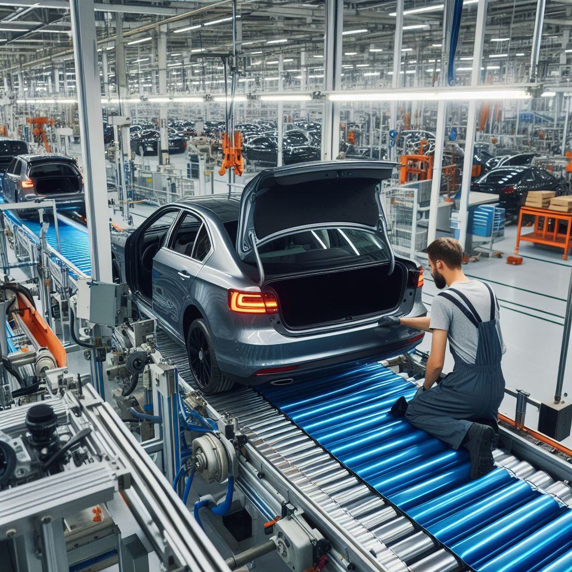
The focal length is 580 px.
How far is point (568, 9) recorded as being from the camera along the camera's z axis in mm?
14633

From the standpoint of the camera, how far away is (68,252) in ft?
27.3

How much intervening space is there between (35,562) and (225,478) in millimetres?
1986

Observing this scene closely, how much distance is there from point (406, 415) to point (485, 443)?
62 cm

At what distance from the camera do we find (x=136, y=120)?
87.7 feet

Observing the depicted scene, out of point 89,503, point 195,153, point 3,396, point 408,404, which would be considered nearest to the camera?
point 89,503

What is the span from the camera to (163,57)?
1738 centimetres

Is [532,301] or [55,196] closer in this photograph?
[532,301]

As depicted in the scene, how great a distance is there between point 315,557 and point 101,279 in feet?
11.2

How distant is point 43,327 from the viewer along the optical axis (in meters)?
4.37

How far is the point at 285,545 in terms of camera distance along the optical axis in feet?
8.68

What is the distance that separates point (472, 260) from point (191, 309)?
7.54 metres

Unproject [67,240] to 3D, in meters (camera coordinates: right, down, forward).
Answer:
(-3.42, -0.71, 9.09)

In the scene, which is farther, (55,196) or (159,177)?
(159,177)

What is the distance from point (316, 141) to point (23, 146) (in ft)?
37.5

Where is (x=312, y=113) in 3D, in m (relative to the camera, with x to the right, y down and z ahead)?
(1.49, -9.69, 32.59)

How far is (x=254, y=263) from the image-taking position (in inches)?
158

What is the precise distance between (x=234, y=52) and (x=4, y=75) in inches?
1271

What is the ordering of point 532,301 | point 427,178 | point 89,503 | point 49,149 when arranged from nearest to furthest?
1. point 89,503
2. point 532,301
3. point 427,178
4. point 49,149

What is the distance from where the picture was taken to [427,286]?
9.33 m

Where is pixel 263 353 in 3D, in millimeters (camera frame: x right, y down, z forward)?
(-141, 432, 3693)

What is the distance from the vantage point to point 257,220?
12.5 feet

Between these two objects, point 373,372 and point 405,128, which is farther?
point 405,128
